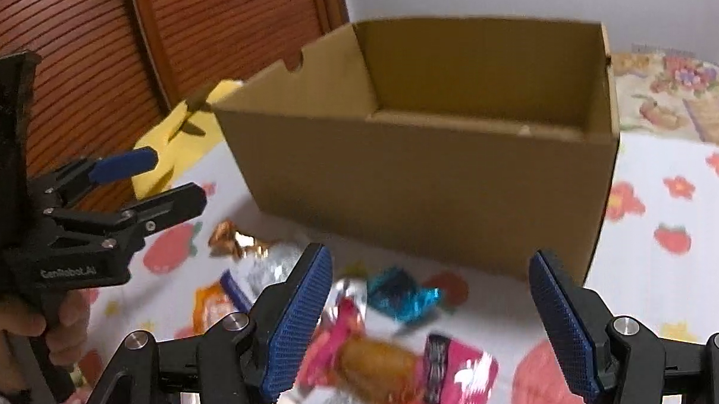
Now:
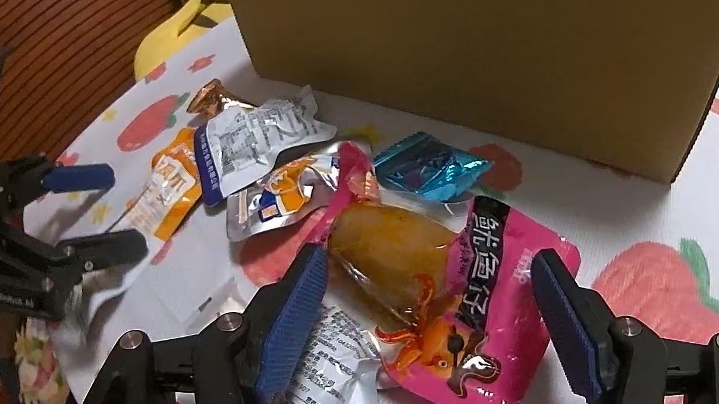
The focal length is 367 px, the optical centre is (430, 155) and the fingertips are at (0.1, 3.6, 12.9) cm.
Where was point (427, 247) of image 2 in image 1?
[402, 361]
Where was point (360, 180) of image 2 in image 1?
[353, 320]
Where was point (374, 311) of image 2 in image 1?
[370, 400]
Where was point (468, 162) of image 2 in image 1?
[428, 294]
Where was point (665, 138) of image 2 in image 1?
[567, 263]
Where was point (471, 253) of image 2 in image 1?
[429, 365]
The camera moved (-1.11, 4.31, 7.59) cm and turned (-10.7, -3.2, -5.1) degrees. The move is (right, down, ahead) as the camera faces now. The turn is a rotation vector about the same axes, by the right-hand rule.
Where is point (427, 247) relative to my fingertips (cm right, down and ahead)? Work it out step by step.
Same point in image 1: (402, 361)
Lens distortion: too large to triangulate
Depth by eye ≈ 11.3 cm
Right of the camera = (x − centre x) × depth ÷ focal length = (427 − 430) × 11.3 ÷ 367 = -0.1 cm
Down from the camera = (y − centre y) × depth ÷ focal length = (247 − 155) × 11.3 ÷ 367 = 2.8 cm
Offset = (right, down, depth) − fingertips = (-0.1, 2.8, 11.3) − (0.1, 3.6, 12.9) = (-0.2, -0.8, -1.6) cm
Between the fingers? maybe
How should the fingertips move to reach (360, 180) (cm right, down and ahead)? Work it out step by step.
Same point in image 1: (353, 320)
Lens distortion: too large to triangulate
Depth by eye ≈ 14.9 cm
Right of the camera = (x − centre x) × depth ÷ focal length = (360 − 430) × 14.9 ÷ 367 = -2.8 cm
Down from the camera = (y − centre y) × depth ÷ focal length = (180 − 155) × 14.9 ÷ 367 = 1.0 cm
Offset = (right, down, depth) − fingertips = (-2.8, 1.0, 14.9) − (0.1, 3.6, 12.9) = (-2.9, -2.6, 2.0) cm
Between the fingers? no
